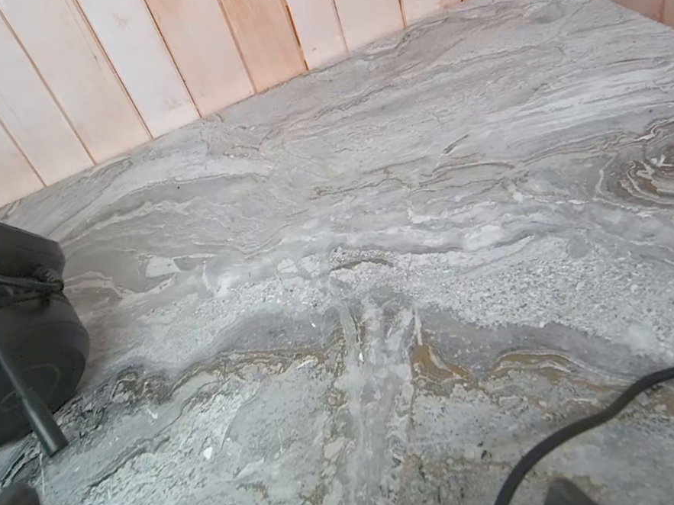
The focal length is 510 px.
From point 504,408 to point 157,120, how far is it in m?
0.491

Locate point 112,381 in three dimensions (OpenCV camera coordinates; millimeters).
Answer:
(-145, 77, 319)

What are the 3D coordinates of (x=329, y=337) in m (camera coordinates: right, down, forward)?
(-0.007, 0.044, 0.294)

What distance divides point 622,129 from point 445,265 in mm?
144

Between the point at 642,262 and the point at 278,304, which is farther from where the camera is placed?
the point at 278,304

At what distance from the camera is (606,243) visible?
28.4cm

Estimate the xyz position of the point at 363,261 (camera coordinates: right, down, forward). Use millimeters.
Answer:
(14, 4, 326)

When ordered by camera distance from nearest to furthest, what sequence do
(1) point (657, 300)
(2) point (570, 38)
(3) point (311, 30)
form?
(1) point (657, 300) → (2) point (570, 38) → (3) point (311, 30)

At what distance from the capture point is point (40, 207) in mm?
520

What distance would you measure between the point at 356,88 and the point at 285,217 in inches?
6.51

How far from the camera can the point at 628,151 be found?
324mm

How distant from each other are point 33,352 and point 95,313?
10.2 cm

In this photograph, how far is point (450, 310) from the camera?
0.929 feet

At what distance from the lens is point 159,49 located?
536mm

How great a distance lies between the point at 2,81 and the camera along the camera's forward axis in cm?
51.7

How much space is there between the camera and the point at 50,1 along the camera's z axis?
1.595 ft

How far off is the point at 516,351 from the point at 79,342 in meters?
0.243

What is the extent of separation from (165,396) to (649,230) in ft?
0.906

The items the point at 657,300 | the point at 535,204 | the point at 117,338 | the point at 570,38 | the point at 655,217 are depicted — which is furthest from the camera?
the point at 570,38

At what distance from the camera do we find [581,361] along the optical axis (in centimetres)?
24.5

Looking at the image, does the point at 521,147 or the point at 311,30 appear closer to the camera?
the point at 521,147

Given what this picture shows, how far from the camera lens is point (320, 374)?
27.9 centimetres

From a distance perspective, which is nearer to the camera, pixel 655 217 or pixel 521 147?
pixel 655 217
